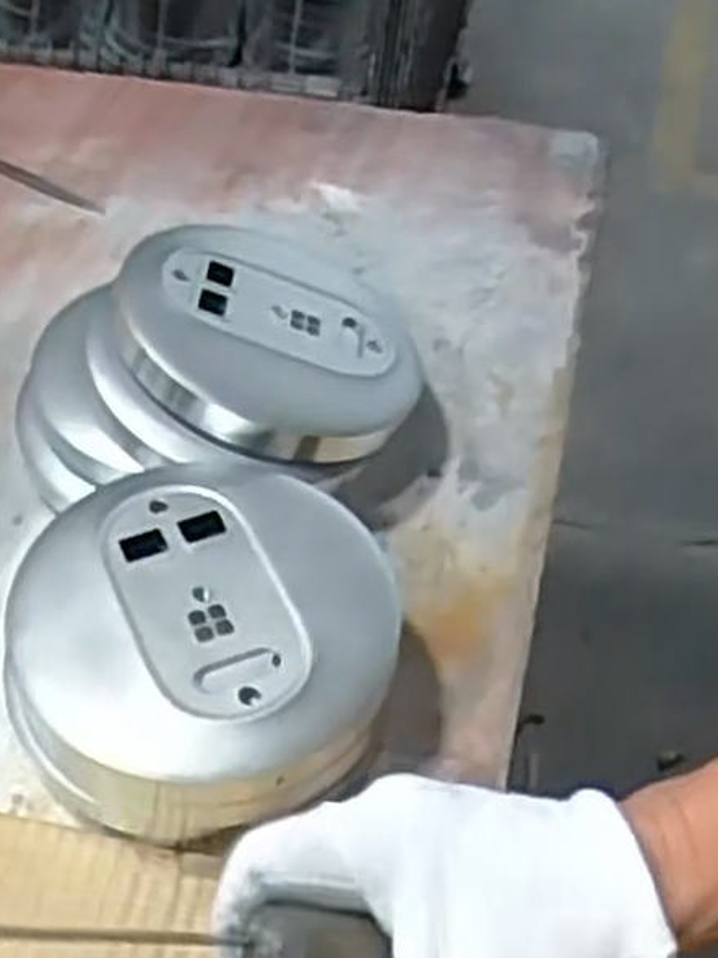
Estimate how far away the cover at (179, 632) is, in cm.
46.9
